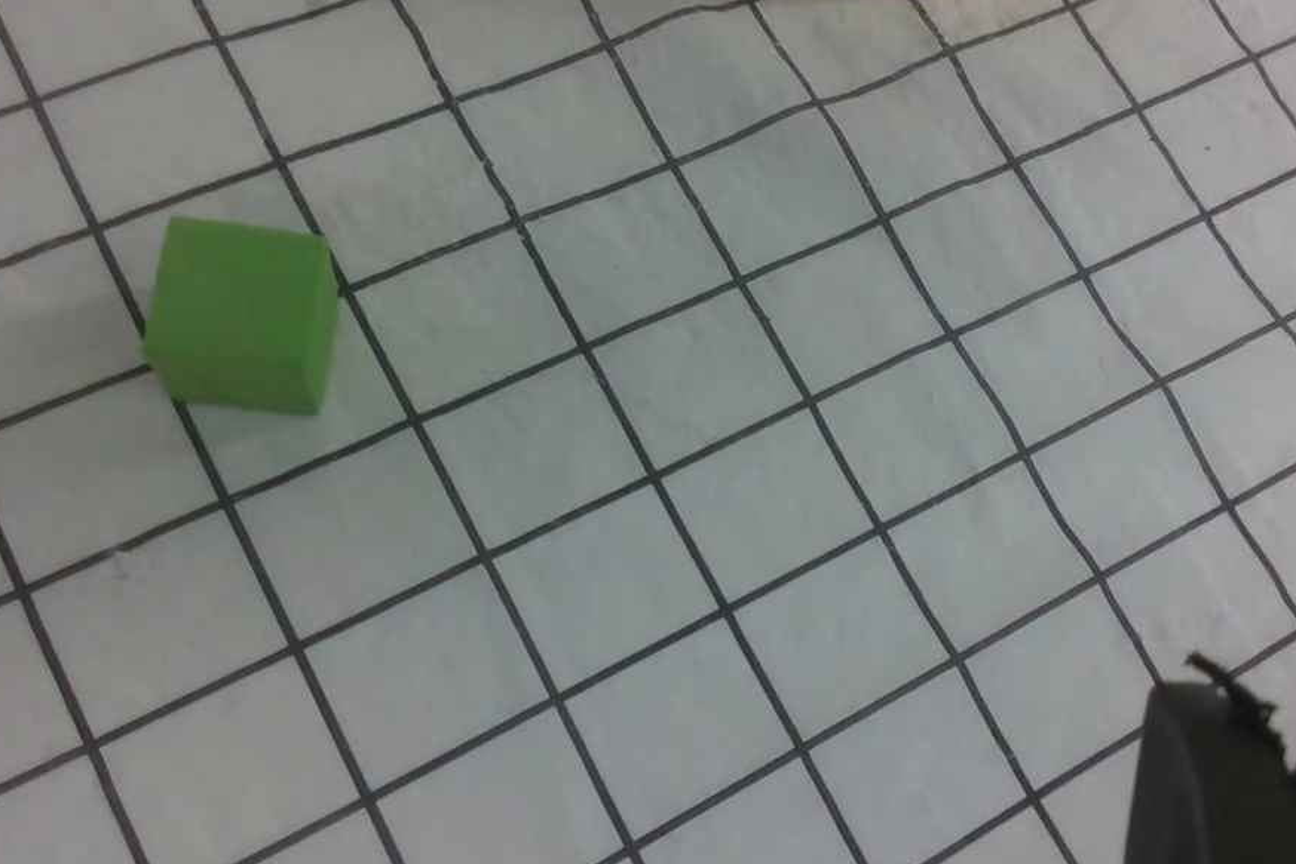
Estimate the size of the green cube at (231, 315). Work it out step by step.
Physical size ~ 4.2 cm
Opposite edges: (152, 305), (334, 329)
Size in pixels = sqrt((334 - 152)**2 + (329 - 305)**2) = 184 px
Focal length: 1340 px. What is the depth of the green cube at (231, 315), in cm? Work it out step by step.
Distance = focal length * physical size / size in pixels = 1340 * 4.2 / 184 = 30.6 cm
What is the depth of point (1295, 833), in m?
0.093
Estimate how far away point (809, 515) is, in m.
0.368
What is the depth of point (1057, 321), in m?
0.406
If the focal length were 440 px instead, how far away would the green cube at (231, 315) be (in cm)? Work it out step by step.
Distance = focal length * physical size / size in pixels = 440 * 4.2 / 184 = 10.0 cm
